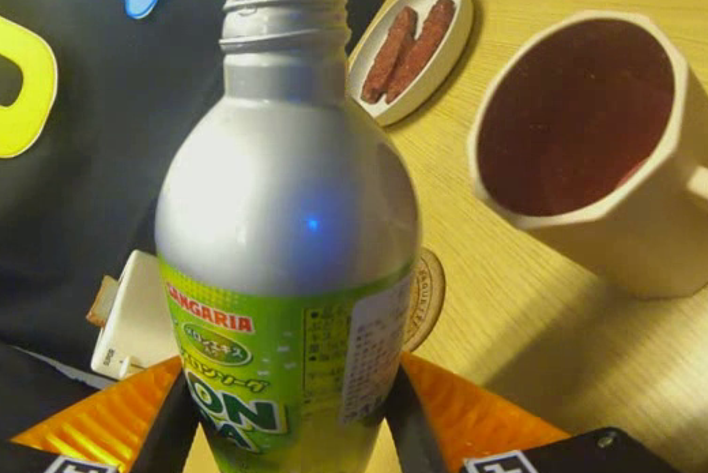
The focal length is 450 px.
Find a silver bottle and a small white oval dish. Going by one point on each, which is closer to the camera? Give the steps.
Silver bottle: pixel (286, 222), depth: about 8.0 cm
Small white oval dish: pixel (413, 48), depth: about 43.2 cm
Comparison: 8.0 < 43.2
Answer: silver bottle
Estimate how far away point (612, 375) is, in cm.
13.5
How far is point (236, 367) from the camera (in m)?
0.09
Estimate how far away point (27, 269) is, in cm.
77.3
